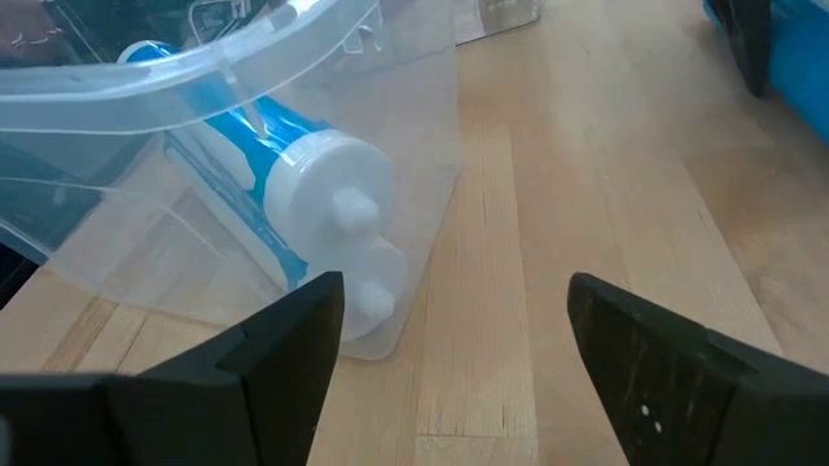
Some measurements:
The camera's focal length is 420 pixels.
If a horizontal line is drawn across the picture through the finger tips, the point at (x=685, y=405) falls below it.
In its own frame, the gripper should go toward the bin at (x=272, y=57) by 48 mm left and 61 mm up.
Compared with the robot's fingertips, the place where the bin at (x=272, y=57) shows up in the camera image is higher.
